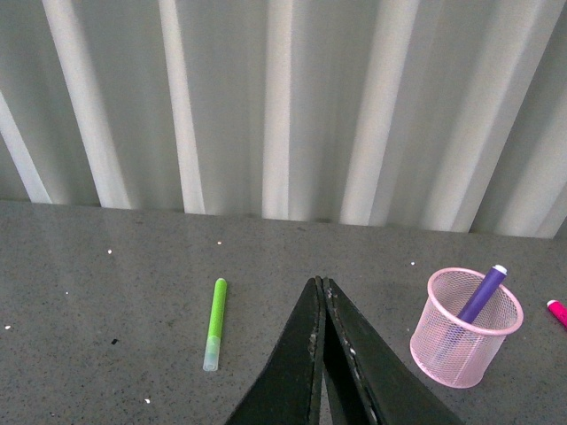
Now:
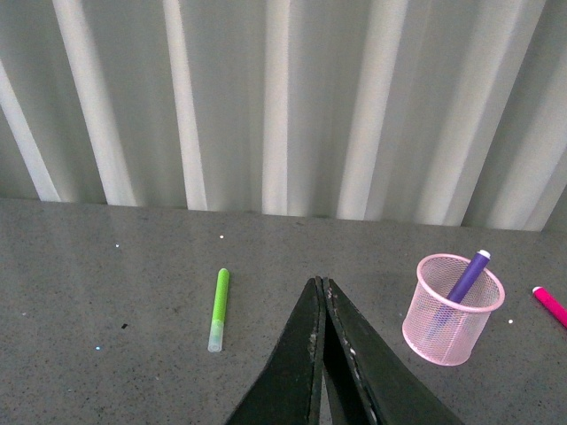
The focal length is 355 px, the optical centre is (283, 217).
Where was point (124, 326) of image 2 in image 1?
[114, 341]
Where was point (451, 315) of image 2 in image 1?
[465, 337]
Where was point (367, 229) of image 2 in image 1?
[371, 235]
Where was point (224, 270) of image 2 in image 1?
[221, 280]
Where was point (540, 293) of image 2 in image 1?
[555, 307]
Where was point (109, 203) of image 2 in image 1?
[102, 205]
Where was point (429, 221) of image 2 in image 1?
[436, 227]
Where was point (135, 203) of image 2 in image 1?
[129, 205]
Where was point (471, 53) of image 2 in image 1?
[485, 51]
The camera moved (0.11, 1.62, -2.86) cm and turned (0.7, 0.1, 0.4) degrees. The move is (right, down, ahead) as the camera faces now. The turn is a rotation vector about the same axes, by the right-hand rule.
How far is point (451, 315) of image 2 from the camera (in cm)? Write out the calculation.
In image 1: (465, 337)
Lens distortion: small
Corrected for the turn = (465, 337) rotated by (-0.7, -0.1, -0.4) degrees = (466, 340)
Parallax in y = 340 − 315 = 25 px
Pixels from centre = 340 − 217 = 123 px
Depth = (focal length × move down − pixels from centre × move ahead) ÷ parallax = (355 × 1.62 − 123 × (-2.86)) ÷ 25 = (575.1 − (-351.78)) ÷ 25 = 926.88 ÷ 25 = 37.1 cm
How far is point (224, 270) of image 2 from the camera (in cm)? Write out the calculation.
In image 1: (221, 280)
Lens distortion: small
Corrected for the turn = (221, 280) rotated by (-0.7, -0.1, -0.4) degrees = (221, 285)
Parallax in y = 285 − 270 = 15 px
Pixels from centre = 285 − 217 = 68 px
Depth = (focal length × move down − pixels from centre × move ahead) ÷ parallax = (355 × 1.62 − 68 × (-2.86)) ÷ 15 = (575.1 − (-194.48)) ÷ 15 = 769.58 ÷ 15 = 51.3 cm
